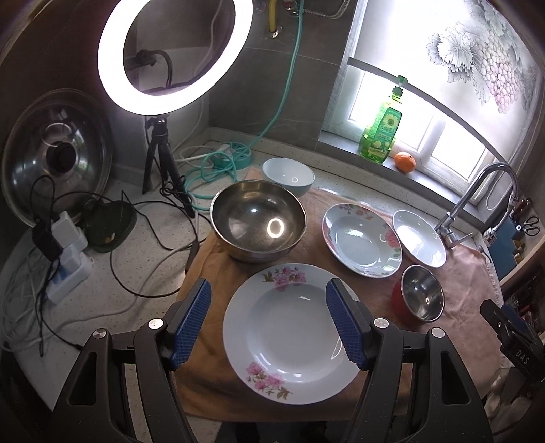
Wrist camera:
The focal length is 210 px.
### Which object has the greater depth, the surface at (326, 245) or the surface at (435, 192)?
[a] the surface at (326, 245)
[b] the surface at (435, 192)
[b]

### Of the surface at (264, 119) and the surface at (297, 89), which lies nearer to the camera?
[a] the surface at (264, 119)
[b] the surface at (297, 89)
[b]

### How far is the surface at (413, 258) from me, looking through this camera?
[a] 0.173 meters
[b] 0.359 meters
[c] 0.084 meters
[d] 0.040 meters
[b]

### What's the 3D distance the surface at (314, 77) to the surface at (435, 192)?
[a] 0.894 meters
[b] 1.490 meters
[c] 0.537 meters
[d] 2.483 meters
[c]

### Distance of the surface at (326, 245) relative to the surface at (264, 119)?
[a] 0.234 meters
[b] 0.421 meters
[b]

